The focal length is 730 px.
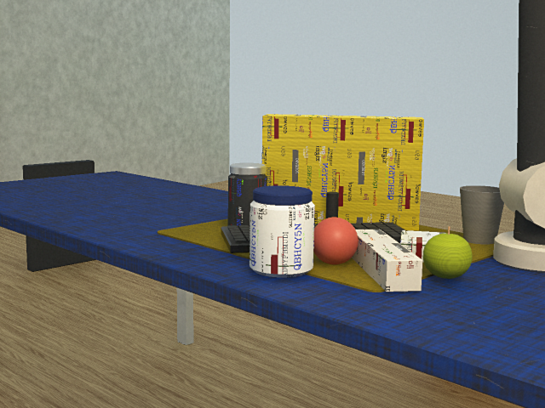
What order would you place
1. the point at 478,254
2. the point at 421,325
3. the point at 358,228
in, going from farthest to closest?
1. the point at 358,228
2. the point at 478,254
3. the point at 421,325

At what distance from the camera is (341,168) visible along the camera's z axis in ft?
4.148

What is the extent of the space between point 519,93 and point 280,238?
40.1cm

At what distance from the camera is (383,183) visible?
1258 mm

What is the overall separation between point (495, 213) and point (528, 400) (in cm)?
54.4

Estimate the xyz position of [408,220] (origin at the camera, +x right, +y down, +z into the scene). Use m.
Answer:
(0.234, 0.029, 1.263)

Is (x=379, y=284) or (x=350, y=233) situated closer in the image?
(x=379, y=284)

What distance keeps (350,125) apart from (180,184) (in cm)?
63.7

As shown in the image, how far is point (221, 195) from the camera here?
5.312ft

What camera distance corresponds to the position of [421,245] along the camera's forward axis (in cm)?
104.8

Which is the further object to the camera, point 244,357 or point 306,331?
point 244,357

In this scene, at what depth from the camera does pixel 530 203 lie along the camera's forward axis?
1004 millimetres

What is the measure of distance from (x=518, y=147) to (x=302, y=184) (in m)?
0.380

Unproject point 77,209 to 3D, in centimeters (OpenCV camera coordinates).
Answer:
(-38.1, 1.1, 143.6)

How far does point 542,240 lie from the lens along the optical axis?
1031 mm

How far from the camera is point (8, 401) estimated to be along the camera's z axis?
2.232 metres

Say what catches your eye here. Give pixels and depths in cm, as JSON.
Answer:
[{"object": "cylinder", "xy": [332, 204], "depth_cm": 125.4}, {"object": "cup", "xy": [480, 213], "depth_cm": 116.0}, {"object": "jar", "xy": [243, 190], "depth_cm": 121.8}]

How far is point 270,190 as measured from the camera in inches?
38.34
